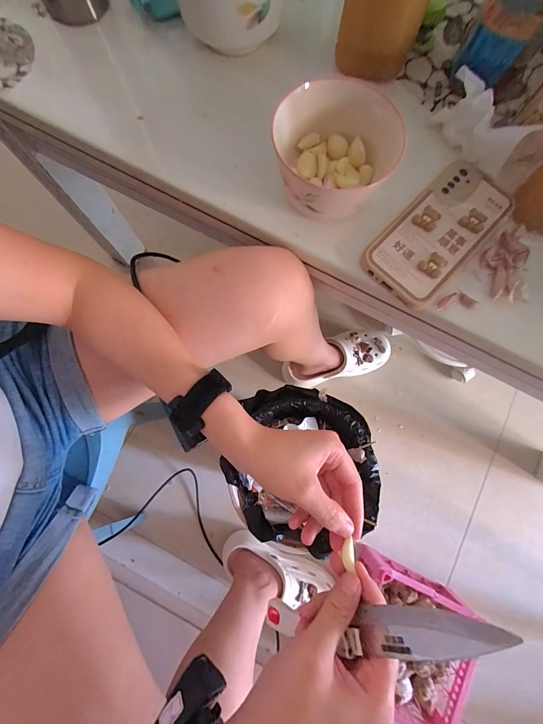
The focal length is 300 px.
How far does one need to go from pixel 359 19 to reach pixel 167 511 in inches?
33.79

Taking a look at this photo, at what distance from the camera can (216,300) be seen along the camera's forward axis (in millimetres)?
281

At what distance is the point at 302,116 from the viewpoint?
0.282 m

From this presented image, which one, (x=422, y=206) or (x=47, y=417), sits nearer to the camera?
(x=422, y=206)

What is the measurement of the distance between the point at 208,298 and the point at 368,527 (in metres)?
0.403

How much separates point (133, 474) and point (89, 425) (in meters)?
0.381

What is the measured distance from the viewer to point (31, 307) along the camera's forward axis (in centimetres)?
23.0

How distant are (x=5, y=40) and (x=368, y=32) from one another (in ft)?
1.300

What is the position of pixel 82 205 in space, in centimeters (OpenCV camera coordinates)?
(-35.6, -29.5, 56.4)

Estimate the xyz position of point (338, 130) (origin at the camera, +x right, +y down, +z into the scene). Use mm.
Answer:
(66, -229, 295)

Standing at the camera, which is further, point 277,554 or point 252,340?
point 277,554

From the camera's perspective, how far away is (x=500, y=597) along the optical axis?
26.96 inches

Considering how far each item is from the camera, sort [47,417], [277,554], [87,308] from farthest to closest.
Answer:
[277,554] → [47,417] → [87,308]

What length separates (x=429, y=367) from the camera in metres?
0.769

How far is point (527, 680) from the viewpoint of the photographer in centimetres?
66.4

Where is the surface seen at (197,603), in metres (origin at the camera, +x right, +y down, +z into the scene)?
(-0.159, 0.519, 0.644)

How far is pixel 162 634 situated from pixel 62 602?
347 millimetres

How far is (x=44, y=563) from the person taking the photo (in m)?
0.321

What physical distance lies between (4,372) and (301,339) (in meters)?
0.338

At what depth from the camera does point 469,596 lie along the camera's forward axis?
2.260ft

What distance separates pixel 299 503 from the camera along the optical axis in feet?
0.726

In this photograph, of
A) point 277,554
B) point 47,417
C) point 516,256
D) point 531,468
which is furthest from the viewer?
point 531,468
